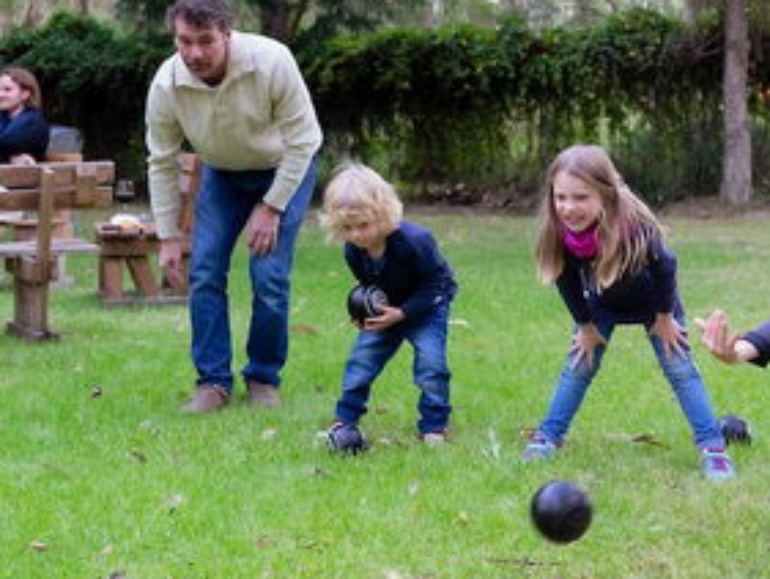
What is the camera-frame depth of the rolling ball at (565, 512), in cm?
480.9
